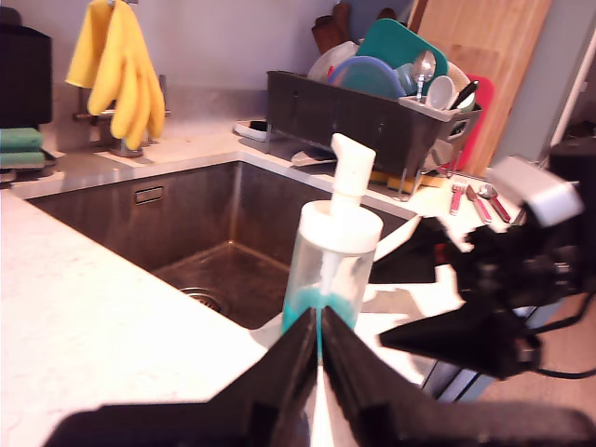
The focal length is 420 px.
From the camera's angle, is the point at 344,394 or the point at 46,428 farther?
the point at 46,428

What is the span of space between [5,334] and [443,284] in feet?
1.347

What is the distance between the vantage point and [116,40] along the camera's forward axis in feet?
1.768

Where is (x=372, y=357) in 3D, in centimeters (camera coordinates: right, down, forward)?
(1.5, 2.9, 9.7)

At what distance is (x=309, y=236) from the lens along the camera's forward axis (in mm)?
293

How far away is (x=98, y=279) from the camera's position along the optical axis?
1.207ft

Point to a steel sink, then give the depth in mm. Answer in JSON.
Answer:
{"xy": [214, 251], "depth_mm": 842}

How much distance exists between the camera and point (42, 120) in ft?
1.824

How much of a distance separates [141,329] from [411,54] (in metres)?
0.617

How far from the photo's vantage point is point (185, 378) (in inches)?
11.17

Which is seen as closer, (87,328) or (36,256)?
(87,328)

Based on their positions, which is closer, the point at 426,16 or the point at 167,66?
the point at 167,66

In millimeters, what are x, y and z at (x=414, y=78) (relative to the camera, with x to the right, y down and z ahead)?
(174, -253, 695)

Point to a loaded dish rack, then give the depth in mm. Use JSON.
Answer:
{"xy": [373, 113], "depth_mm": 689}

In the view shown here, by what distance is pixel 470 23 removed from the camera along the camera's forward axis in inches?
42.41

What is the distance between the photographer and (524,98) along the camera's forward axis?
1.144 meters

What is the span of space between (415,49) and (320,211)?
528mm

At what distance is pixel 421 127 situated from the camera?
66.7cm

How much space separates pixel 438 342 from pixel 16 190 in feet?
1.675
